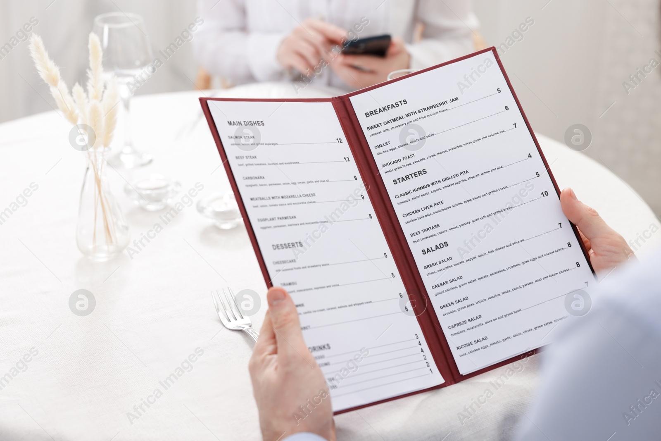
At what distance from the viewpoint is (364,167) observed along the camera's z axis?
0.69 metres

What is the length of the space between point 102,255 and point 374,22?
1.19 m

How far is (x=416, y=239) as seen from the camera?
26.7 inches

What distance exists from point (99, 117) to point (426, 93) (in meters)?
0.46

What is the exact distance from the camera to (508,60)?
260cm

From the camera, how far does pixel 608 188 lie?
41.8 inches

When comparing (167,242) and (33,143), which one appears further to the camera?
(33,143)

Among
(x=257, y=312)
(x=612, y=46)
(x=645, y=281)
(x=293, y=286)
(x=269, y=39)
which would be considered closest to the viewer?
(x=645, y=281)

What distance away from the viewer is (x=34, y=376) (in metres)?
0.65

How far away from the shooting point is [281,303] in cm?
59

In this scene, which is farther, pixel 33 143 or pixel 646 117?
pixel 646 117

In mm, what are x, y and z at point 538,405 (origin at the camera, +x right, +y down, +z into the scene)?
(164, 146, 447)

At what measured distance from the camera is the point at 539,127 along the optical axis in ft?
9.06

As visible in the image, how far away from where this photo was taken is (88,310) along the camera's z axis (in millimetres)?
754

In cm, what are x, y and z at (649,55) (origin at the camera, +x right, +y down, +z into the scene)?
(138, -71, 245)

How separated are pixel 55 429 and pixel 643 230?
35.2 inches

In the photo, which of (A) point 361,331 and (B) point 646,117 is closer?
(A) point 361,331

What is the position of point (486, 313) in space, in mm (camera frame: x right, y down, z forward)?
(186, 110, 673)

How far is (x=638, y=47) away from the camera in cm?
246

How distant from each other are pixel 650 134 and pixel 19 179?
2544 mm

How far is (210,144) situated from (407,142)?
24.4 inches

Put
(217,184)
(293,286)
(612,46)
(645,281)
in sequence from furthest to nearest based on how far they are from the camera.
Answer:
(612,46) > (217,184) > (293,286) > (645,281)

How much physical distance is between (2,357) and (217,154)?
1.97ft
